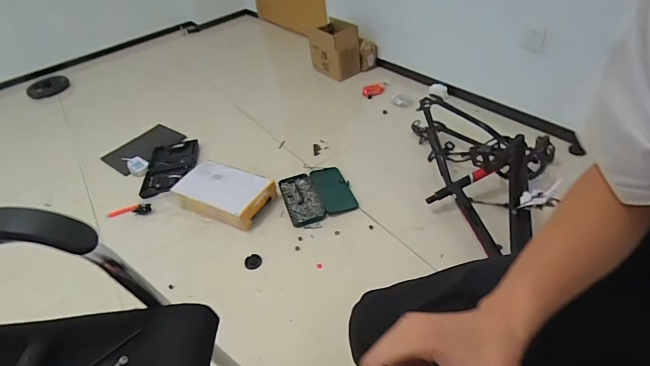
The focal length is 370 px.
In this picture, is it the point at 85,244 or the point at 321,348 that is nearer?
the point at 85,244

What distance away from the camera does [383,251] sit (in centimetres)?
116.0

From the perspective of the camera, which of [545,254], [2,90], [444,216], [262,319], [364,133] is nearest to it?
[545,254]

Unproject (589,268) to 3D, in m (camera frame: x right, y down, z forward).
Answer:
(0.238, 0.077, 0.343)

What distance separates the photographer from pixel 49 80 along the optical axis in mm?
2274

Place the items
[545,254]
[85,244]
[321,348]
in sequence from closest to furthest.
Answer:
[545,254] → [85,244] → [321,348]

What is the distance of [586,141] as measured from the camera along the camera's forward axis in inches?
54.13

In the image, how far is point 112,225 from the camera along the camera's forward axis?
1.378 m

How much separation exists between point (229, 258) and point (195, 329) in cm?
66.3

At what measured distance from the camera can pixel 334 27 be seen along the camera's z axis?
2049 mm

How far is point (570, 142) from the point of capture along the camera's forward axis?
4.514 feet

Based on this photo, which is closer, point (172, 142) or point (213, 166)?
point (213, 166)

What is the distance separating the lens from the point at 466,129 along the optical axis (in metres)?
1.499

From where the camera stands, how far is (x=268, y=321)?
1023 millimetres

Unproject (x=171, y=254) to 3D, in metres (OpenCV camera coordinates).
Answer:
(-0.490, 0.228, 1.169)

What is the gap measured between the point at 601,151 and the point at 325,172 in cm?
98.8

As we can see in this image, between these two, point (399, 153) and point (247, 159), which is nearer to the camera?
point (399, 153)

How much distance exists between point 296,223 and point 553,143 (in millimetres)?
930

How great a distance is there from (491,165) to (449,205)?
0.632 ft

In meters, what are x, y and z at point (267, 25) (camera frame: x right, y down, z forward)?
(-0.415, -1.123, 2.683)

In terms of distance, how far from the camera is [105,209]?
1399mm

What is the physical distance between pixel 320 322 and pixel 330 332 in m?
0.047

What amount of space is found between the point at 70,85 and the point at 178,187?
1588 mm
